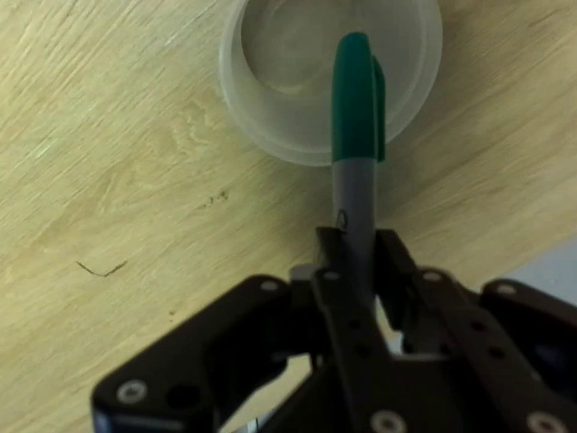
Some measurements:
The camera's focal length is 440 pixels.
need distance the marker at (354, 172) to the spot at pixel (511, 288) 0.066 m
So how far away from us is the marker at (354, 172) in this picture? 0.165 m
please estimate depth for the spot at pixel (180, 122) 0.318 m
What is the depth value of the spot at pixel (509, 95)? 0.353 m
